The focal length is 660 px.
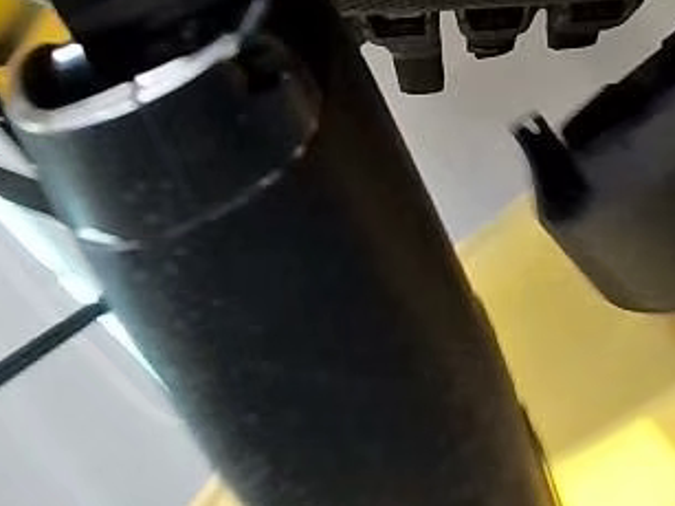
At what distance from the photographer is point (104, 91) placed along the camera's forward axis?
62mm

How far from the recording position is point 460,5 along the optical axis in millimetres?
85

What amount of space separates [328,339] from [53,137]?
0.102 feet

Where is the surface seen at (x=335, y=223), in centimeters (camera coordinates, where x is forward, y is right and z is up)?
(6.5, 0.0, 0.3)

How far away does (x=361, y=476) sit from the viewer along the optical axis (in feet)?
0.244

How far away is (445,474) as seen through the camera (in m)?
0.079

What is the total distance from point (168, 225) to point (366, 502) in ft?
0.122

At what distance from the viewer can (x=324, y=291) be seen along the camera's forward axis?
67mm

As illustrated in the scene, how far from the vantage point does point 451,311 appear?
0.254 ft

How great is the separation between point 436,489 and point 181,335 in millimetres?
35

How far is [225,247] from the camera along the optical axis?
63mm

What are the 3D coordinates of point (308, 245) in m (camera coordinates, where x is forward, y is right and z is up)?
(0.065, -0.003, 0.001)

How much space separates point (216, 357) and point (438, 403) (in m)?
0.026

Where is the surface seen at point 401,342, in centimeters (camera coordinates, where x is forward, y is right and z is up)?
(7.3, 0.7, -0.9)

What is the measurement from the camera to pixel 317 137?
62mm

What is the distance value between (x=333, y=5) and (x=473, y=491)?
58mm

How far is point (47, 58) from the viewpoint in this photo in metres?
0.064
